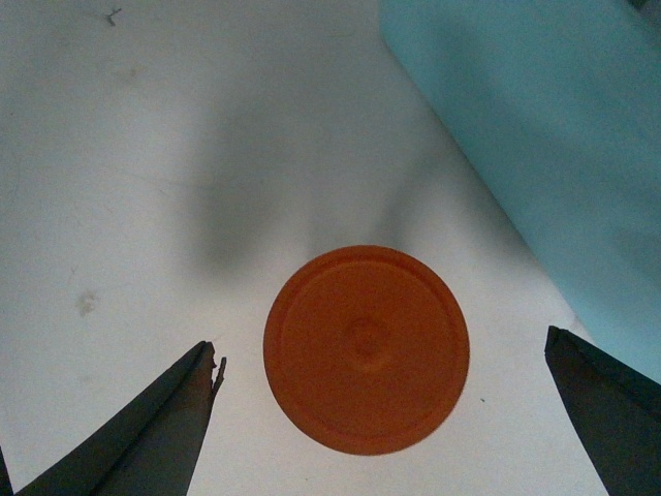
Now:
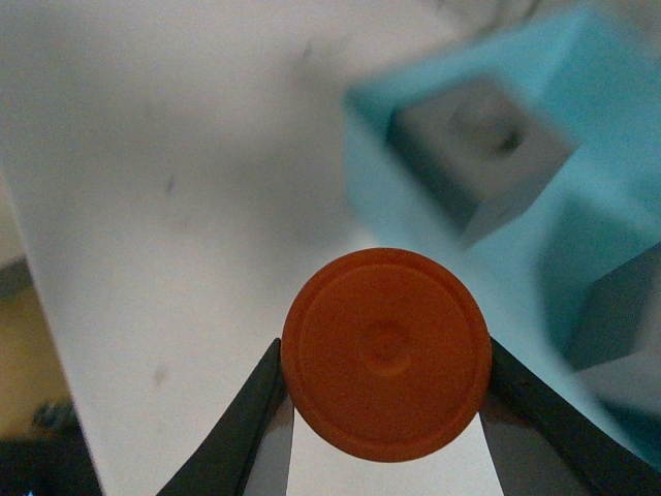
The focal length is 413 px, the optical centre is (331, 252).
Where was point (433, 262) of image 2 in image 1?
moved
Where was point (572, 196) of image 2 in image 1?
out of view
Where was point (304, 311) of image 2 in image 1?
moved
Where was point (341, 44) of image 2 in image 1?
out of view
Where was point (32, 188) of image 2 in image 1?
out of view
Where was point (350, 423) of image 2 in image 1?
on the gripper
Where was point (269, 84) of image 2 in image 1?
out of view
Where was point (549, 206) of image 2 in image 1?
out of view
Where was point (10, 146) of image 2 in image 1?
out of view
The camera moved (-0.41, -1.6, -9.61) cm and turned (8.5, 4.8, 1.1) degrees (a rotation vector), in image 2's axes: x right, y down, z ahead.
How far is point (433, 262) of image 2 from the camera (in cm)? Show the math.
Same point in image 1: it moved, so can't triangulate
Estimated depth: about 9.4 cm
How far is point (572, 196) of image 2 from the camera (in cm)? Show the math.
Same point in image 1: out of view, so can't triangulate
Estimated depth: about 33.7 cm
